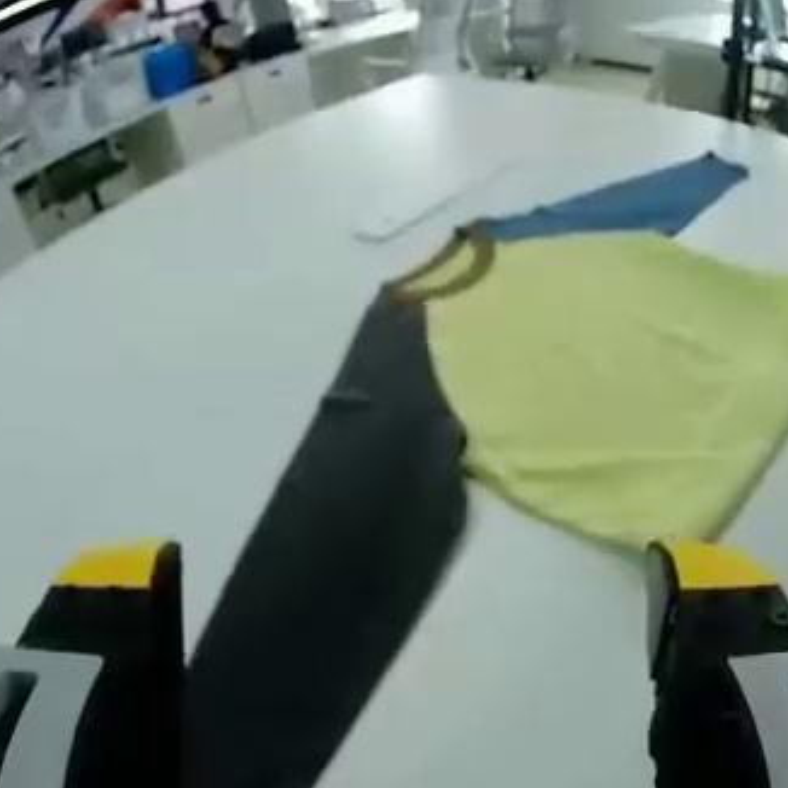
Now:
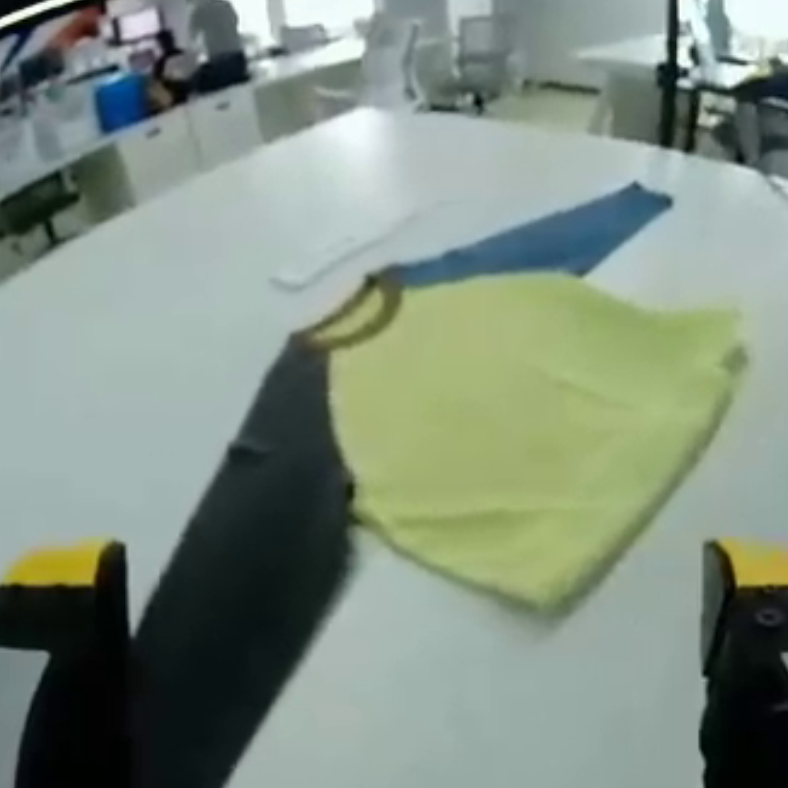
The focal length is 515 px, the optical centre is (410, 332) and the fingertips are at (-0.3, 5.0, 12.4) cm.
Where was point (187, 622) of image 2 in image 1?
[280, 586]
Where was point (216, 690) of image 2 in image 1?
[316, 661]
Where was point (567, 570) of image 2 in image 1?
[694, 522]
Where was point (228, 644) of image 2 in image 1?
[330, 609]
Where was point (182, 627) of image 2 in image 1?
[274, 591]
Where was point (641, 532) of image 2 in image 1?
[756, 485]
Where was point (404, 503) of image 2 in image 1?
[522, 455]
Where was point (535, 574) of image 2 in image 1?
[661, 526]
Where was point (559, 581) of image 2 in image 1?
[687, 533]
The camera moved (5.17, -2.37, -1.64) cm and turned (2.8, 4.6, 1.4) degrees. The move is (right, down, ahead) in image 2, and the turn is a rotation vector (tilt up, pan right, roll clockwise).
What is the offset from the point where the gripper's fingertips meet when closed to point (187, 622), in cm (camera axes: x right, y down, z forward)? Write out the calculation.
Same point in image 1: (280, 586)
Lens distortion: too large to triangulate
Depth by eye ≈ 27.0 cm
Right of the camera ≈ -14.4 cm
Down from the camera ≈ 18.7 cm
Offset = (right, down, depth) - fingertips = (-14.4, 18.7, 27.0) - (-0.3, 5.0, 12.4) = (-14.1, 13.7, 14.6) cm
Between the fingers? no
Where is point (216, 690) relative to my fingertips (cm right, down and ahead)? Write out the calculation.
Same point in image 1: (316, 661)
Lens distortion: too large to triangulate
Depth by eye ≈ 23.3 cm
Right of the camera ≈ -11.5 cm
Down from the camera ≈ 21.1 cm
Offset = (right, down, depth) - fingertips = (-11.5, 21.1, 23.3) - (-0.3, 5.0, 12.4) = (-11.2, 16.1, 10.9) cm
Between the fingers? no
